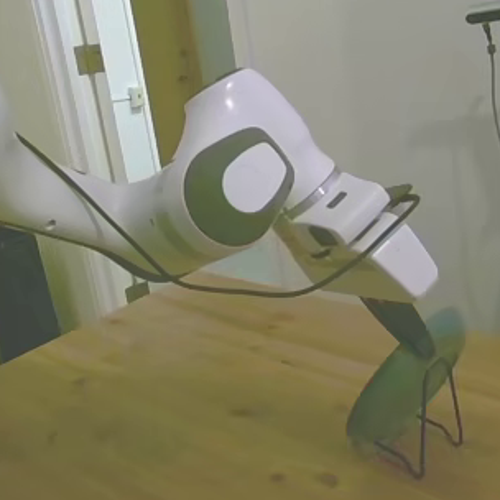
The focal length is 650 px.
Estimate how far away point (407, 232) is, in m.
0.559
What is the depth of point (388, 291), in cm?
58.6
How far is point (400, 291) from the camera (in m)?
0.566
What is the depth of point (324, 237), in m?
0.569
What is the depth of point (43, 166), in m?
0.539
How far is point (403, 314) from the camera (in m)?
0.636
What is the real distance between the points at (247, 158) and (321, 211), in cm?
9.3
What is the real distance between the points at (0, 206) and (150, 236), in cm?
12.1
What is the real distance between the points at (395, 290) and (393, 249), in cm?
4.3
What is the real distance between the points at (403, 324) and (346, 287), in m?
0.069
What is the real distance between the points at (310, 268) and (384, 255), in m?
0.169
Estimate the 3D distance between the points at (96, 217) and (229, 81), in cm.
16.7
